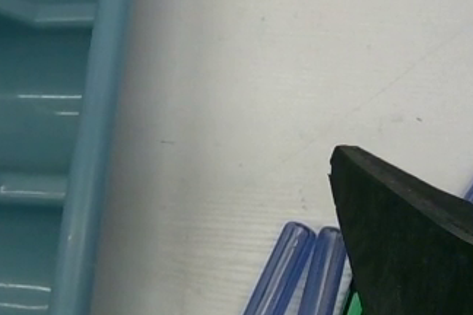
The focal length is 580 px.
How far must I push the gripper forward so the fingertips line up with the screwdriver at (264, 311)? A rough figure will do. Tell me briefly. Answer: 0.03 m or so.
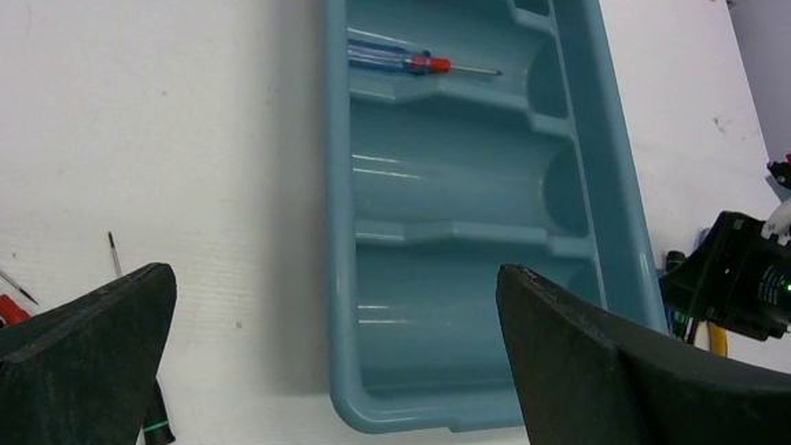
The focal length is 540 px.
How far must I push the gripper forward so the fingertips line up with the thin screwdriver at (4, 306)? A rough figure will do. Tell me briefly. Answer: 0.08 m or so.
